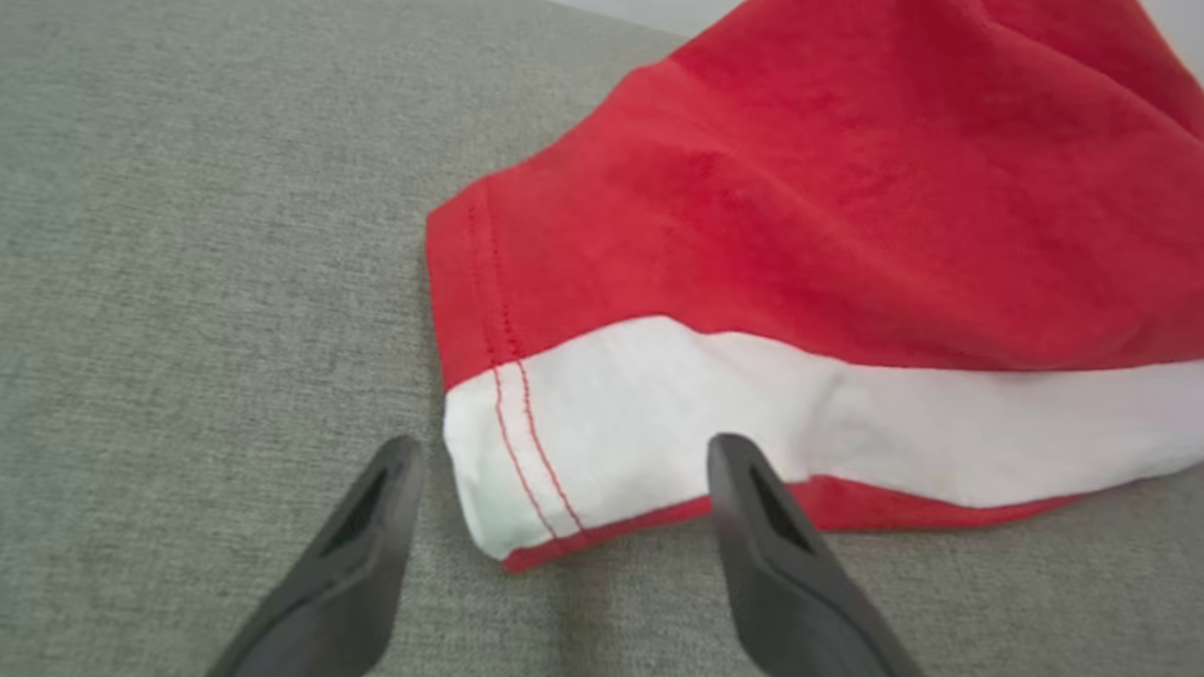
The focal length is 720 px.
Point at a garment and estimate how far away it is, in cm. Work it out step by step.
Location: (900, 243)
Opposite edges: (653, 67), (999, 520)
Size in pixels = sqrt((999 - 653)^2 + (520 - 67)^2) = 570 px
Actual size: about 13.9 cm
Distance from the camera = focal length * actual size / size in pixels = 720 * 13.9 / 570 = 17.6 cm
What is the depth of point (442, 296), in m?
0.152
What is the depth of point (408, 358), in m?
0.153
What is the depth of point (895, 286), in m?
0.170
